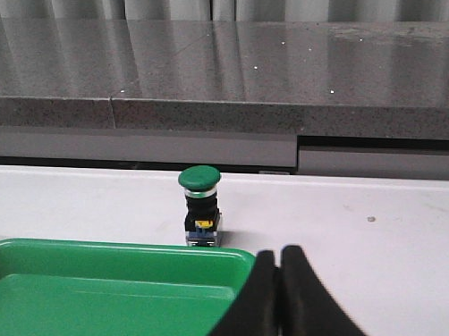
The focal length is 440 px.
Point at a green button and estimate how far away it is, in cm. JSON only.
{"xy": [199, 178], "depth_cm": 39.5}
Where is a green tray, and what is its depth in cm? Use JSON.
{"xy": [88, 314], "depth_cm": 35.0}
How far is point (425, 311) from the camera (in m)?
0.352
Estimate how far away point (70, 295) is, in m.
0.369
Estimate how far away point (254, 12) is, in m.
1.030
